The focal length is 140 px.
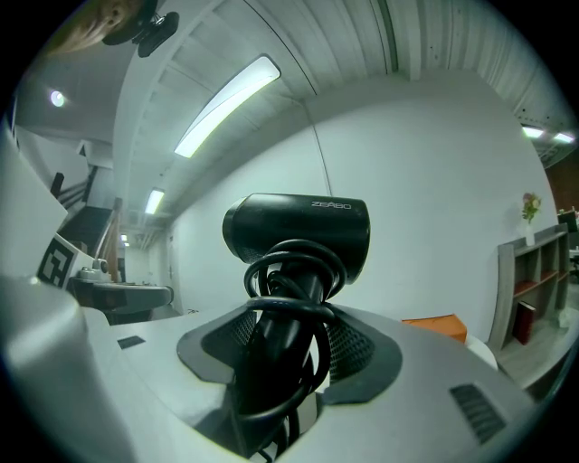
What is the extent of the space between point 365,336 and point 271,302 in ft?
0.170

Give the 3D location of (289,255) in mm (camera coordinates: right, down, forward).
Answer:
(-1, 15, 90)

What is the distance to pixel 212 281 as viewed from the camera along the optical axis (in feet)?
4.975

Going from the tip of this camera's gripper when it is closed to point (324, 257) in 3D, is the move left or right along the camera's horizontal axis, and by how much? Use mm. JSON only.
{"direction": "right", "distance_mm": 31}

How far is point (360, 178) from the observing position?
2.448ft

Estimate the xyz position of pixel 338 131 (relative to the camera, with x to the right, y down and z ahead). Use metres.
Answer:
(0.356, -0.745, 0.829)

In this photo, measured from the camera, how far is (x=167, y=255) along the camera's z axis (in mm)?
2757

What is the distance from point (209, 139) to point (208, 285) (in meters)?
1.812

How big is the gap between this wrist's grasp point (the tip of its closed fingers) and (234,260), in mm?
1325

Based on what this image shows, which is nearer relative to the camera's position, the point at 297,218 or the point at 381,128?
the point at 297,218

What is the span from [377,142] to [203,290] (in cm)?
245.8

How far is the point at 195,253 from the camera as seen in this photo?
1796mm

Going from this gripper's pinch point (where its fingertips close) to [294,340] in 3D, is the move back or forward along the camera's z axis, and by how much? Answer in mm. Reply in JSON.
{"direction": "back", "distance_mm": 37}

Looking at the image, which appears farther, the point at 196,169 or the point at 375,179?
the point at 196,169

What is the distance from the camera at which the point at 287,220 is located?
105 mm

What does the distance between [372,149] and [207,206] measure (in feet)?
6.292

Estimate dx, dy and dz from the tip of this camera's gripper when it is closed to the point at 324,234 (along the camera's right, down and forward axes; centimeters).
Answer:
(3.2, -5.2, -0.8)

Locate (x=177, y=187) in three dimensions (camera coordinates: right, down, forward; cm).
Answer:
(-204.2, -83.6, 200.2)

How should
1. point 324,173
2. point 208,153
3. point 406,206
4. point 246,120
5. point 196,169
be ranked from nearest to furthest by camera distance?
point 406,206, point 324,173, point 246,120, point 208,153, point 196,169

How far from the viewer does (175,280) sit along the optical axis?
2.372 m

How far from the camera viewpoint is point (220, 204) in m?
1.507

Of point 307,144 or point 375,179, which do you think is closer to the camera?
point 375,179

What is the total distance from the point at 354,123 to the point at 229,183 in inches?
53.61

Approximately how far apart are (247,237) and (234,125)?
170.0cm

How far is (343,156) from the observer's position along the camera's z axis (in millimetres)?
808

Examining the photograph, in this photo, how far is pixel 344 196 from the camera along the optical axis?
79.5cm

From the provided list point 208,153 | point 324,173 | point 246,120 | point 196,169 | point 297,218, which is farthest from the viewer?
point 196,169
